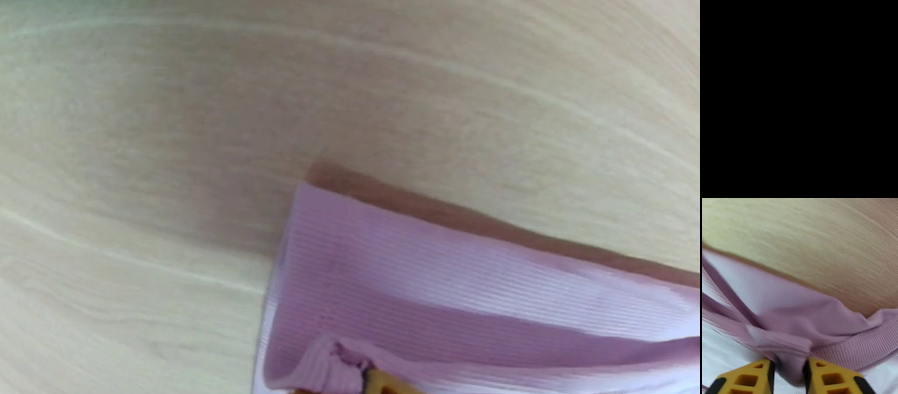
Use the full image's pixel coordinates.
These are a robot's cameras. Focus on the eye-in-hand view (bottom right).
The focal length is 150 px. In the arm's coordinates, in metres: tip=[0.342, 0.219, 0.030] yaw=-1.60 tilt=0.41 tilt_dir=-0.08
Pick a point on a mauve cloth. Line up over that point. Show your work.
Mauve cloth: at (764, 296)
Spot straight below the gripper: (791, 363)
Gap right in the picture ≈ -0.016 m
Gap up in the picture ≈ 0.043 m
Picture right, in the arm's axes = (cos(yaw), sin(yaw)) = (cos(-1.60), sin(-1.60)) = (-0.029, -1.000)
Picture up, in the arm's axes = (-sin(yaw), cos(yaw)) = (1.000, -0.029)
Move = gap right * picture right + gap up * picture up = -0.016 * (-0.029, -1.000) + 0.043 * (1.000, -0.029) = (0.043, 0.015) m
Target = tip + move = (0.342, 0.219) + (0.043, 0.015) = (0.385, 0.234) m
Length of the move = sqrt(0.043^2 + 0.015^2) = 0.046 m
Lined up before moving (within 0.02 m)? 0.046 >= 0.02, so no
